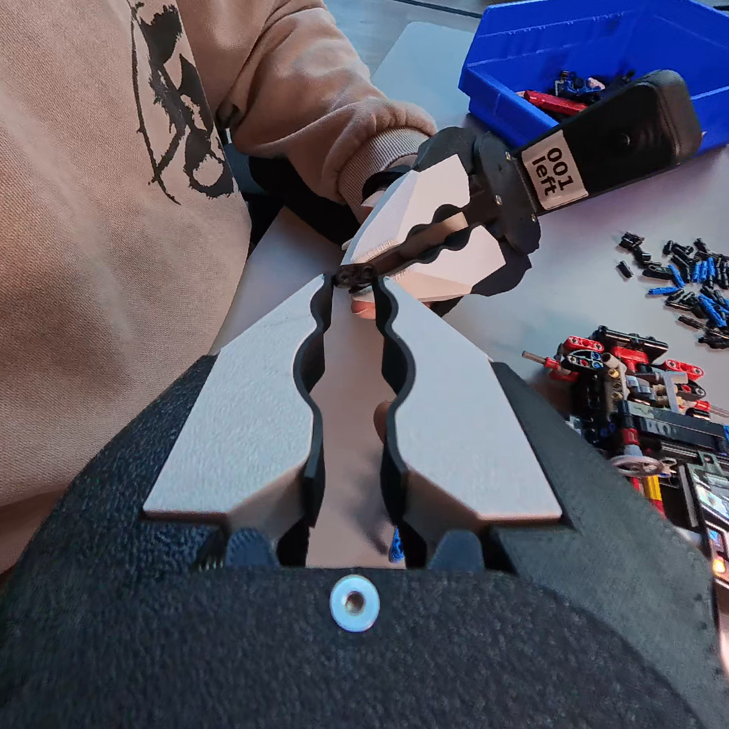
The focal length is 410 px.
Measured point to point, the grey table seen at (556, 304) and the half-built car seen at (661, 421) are 128 millimeters apart.
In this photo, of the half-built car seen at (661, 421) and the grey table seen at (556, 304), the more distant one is the grey table.
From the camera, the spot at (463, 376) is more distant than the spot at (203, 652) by 42 millimeters.
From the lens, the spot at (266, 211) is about 358 millimeters away.
